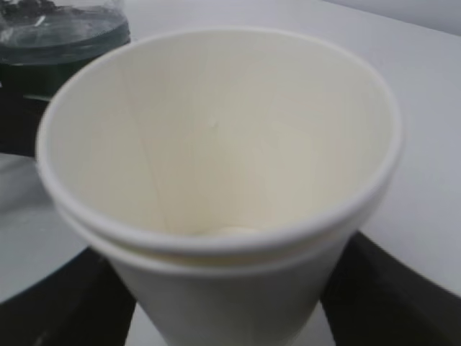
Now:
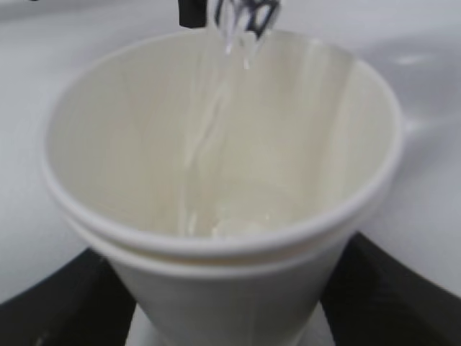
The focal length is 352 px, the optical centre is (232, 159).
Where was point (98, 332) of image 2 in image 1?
on the gripper
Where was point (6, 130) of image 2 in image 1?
out of view
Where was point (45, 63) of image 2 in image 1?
out of view
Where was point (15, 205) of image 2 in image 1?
out of view
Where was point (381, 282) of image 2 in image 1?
on the gripper
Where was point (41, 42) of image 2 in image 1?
out of view
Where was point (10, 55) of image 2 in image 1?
out of view
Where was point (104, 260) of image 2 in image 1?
on the gripper
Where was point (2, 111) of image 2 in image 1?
out of view
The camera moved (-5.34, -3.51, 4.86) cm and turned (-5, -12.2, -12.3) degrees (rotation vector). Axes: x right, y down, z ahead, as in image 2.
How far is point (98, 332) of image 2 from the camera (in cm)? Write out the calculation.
In image 1: it moves with the camera, so can't triangulate
Estimated depth ≈ 8.0 cm
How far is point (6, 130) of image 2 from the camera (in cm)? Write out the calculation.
In image 1: out of view, so can't triangulate
Estimated depth ≈ 22.2 cm
